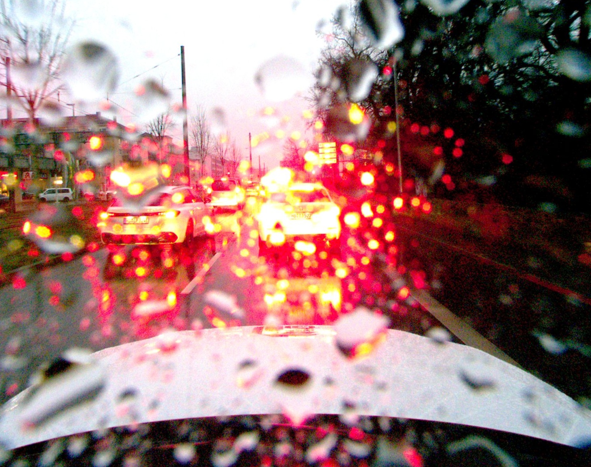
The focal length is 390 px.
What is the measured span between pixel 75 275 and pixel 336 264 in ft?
17.0

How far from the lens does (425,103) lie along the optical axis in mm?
13101

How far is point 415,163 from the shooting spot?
18.5 meters

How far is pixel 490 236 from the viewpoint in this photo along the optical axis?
29.2ft

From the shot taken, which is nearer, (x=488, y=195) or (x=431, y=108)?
(x=488, y=195)

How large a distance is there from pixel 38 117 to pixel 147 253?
15.7ft

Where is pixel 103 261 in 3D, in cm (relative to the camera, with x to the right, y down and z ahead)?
(-375, 52, 751)

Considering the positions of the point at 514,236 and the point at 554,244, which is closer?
the point at 554,244

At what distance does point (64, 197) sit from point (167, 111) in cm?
4380

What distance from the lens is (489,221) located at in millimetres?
8872

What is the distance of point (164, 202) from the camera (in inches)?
310

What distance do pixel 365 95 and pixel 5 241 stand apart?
53.1 ft

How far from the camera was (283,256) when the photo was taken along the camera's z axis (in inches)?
315

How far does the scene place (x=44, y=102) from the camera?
350 inches

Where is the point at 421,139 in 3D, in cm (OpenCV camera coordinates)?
(431, -322, 1319)

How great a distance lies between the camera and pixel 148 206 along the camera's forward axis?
7.76 m

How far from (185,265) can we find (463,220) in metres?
6.96

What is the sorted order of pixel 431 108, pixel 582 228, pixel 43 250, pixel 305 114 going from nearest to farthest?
pixel 582 228, pixel 43 250, pixel 431 108, pixel 305 114

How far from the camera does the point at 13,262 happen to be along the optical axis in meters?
6.86

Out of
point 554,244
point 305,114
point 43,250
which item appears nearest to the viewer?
point 554,244

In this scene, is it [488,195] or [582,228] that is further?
[488,195]

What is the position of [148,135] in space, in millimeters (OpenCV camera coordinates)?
(-7224, -4744, 18160)

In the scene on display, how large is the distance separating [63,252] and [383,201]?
13.3 m
